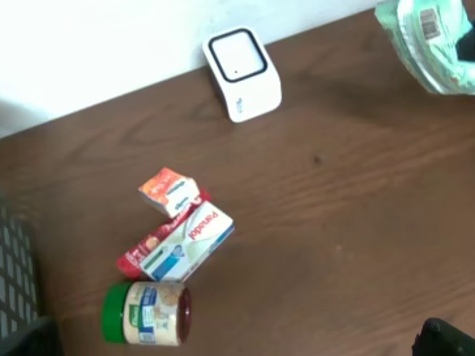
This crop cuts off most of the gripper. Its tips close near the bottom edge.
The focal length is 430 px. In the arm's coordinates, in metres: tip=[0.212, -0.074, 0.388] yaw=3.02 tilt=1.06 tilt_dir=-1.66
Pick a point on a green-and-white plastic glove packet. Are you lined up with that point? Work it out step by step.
Green-and-white plastic glove packet: at (423, 20)
Where the gripper would land if lowered straight down: below the image
Gap right in the image ≈ 0.147 m
Gap up in the image ≈ 0.288 m
Image right, in the arm's axes = (cos(yaw), sin(yaw)) = (cos(3.02), sin(3.02)) = (-0.993, 0.121)
Image up, in the arm's axes = (-sin(yaw), cos(yaw)) = (-0.121, -0.993)
Move = gap right * image right + gap up * image up = 0.147 * (-0.993, 0.121) + 0.288 * (-0.121, -0.993) = (-0.181, -0.268) m
Goal = tip + move = (0.212, -0.074) + (-0.181, -0.268) = (0.031, -0.342) m
Length of the move = sqrt((-0.181)^2 + (-0.268)^2) = 0.323 m
Lined up (within 0.02 m)? 0.323 >= 0.02, so no
